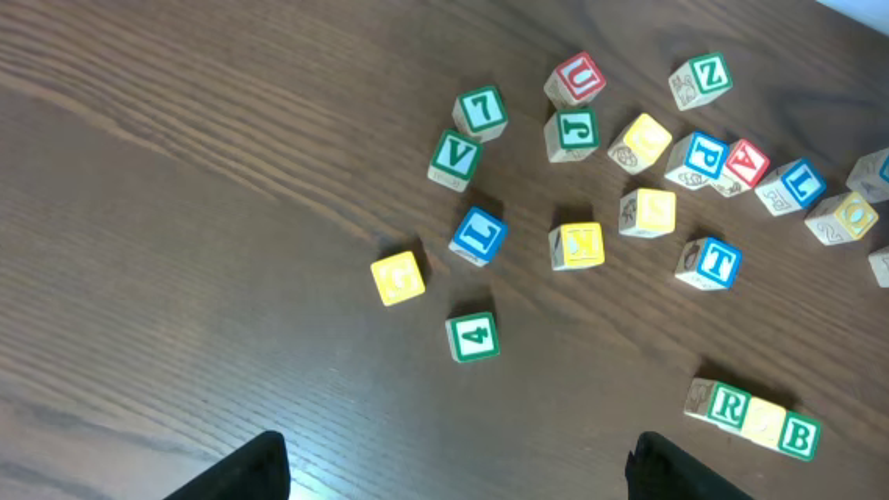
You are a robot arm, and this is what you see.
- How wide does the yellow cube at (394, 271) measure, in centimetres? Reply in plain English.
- The yellow cube at (394, 271) measures 3.1cm across.
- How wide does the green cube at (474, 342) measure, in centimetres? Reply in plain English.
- The green cube at (474, 342) measures 3.3cm across.
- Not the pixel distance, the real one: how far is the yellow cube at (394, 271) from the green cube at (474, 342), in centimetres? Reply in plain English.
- The distance of the yellow cube at (394, 271) from the green cube at (474, 342) is about 7.4cm.
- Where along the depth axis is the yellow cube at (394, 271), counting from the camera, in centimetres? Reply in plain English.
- In this image, the depth of the yellow cube at (394, 271) is roughly 34.8cm.
